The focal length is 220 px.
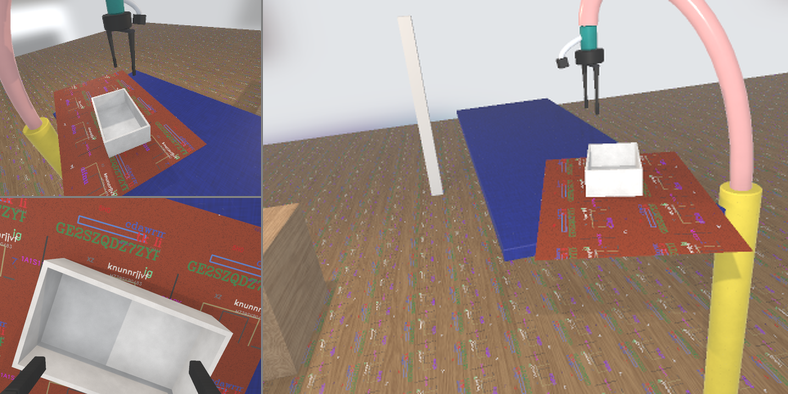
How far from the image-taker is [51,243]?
30.2 cm

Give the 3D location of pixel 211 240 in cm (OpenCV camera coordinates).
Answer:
(11.0, -7.6, 29.9)

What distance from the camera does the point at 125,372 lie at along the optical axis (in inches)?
13.30

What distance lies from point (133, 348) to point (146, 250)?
14.6cm

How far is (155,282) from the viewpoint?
0.312m

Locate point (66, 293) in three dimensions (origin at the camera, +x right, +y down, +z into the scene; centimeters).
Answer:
(-9.2, -0.4, 31.3)

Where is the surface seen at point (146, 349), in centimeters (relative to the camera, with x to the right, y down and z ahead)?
(2.4, 8.1, 33.0)

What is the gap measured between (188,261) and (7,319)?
28.0cm

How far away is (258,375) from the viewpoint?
0.341 metres

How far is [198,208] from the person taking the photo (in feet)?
0.954

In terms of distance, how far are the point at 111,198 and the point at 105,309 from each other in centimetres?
15.3

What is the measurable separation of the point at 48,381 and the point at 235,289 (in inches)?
12.55

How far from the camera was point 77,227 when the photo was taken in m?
0.297

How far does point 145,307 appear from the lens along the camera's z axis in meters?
0.316

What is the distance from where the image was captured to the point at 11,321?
1.068 ft

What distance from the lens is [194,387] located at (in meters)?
0.279
